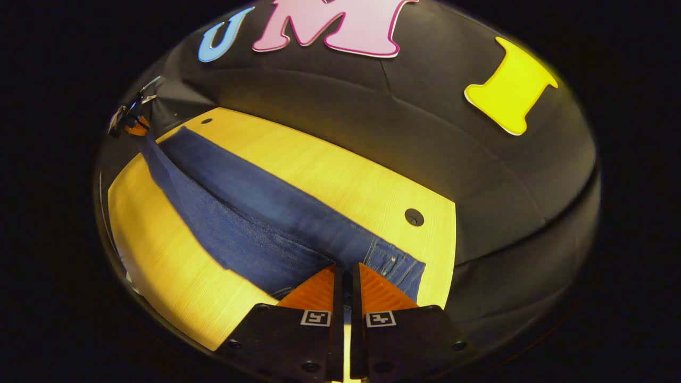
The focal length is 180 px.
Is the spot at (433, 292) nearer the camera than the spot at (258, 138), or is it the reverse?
spot at (433, 292)
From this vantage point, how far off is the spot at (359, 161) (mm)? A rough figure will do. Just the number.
456
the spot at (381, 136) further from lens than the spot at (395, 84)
yep
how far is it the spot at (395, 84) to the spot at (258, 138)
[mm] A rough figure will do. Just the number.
403
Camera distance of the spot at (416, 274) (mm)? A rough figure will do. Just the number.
260
